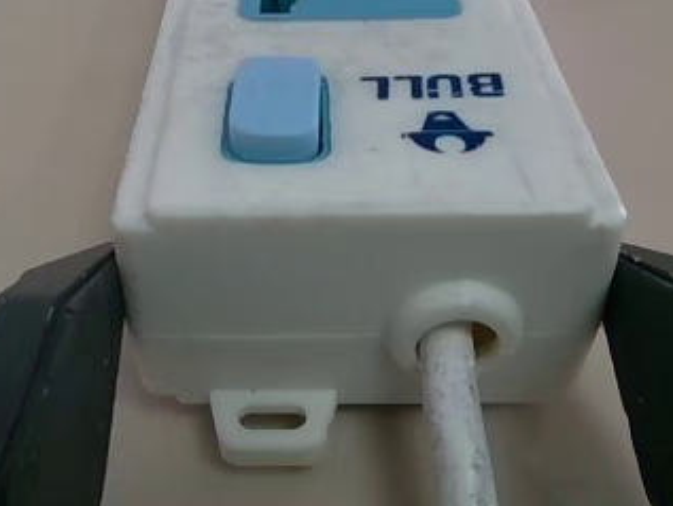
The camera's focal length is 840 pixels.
(1) Depth reading at point (x=243, y=156)?
Solution: 94 millimetres
(2) Report the depth value at point (x=446, y=188).
Solution: 91 millimetres
(3) Tell me the distance from the camera to point (x=383, y=475).
Solution: 106 millimetres
(4) Is the camera more than 48 millimetres away from point (x=648, y=483)?
Solution: yes
(5) Need depth of point (x=32, y=309) from the camera.
Solution: 77 millimetres
(6) Along the viewing direction, how far away is point (x=359, y=441)?
Solution: 109 millimetres
(7) Under 58 millimetres from the camera, point (x=578, y=283)?
Solution: no
(8) need distance point (x=359, y=441) to point (x=32, y=309)
Solution: 49 millimetres
